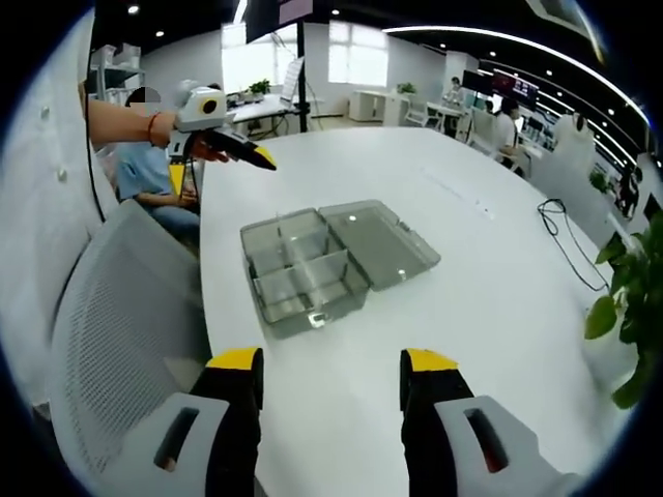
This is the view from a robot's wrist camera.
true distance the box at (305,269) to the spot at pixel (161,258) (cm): 20.5
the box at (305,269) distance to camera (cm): 24.3
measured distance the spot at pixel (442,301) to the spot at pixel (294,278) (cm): 19.1
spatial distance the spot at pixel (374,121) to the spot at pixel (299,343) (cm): 504.2
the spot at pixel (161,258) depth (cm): 23.4
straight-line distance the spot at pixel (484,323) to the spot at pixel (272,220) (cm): 32.6
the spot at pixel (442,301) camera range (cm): 25.8
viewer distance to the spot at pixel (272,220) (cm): 30.1
